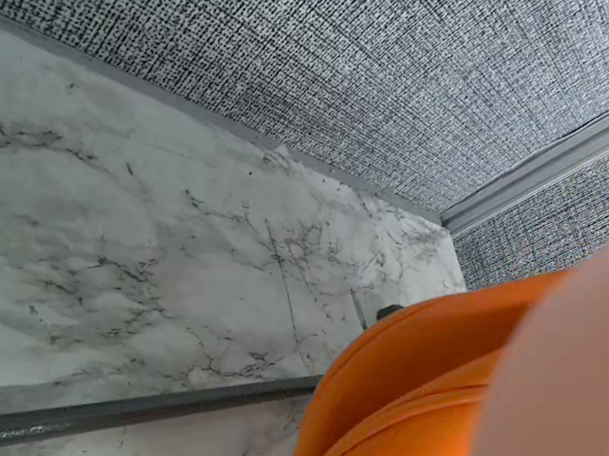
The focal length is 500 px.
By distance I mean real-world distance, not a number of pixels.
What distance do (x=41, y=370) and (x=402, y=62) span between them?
37.3 cm

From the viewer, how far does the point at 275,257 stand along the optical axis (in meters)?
0.425

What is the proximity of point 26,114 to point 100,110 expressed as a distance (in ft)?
0.157

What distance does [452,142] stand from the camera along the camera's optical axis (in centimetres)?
61.1

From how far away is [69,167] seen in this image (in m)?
0.330

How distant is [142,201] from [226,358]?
0.361 ft

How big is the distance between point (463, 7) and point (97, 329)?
370 mm

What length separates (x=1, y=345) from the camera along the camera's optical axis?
0.850ft

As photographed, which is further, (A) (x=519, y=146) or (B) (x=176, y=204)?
(A) (x=519, y=146)

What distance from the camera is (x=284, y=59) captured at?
45.0 cm

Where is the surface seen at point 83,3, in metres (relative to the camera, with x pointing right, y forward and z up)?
(-0.133, 0.378, 0.129)

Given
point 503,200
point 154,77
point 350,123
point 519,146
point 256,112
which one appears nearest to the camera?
point 154,77

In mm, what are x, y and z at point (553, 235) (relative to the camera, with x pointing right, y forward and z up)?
(365, 672, -7)

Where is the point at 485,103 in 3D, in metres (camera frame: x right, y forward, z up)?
(0.210, 0.559, 0.132)

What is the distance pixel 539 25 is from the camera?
1.547 feet

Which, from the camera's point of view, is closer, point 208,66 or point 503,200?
point 208,66

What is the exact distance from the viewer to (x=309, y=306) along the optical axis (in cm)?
42.9

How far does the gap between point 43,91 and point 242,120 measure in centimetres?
18.0

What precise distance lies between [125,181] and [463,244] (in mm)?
549

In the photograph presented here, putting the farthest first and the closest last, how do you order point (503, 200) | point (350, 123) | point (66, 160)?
1. point (503, 200)
2. point (350, 123)
3. point (66, 160)

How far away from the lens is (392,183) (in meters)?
0.651

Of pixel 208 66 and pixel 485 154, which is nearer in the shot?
pixel 208 66

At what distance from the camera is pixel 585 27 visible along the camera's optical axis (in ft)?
1.589
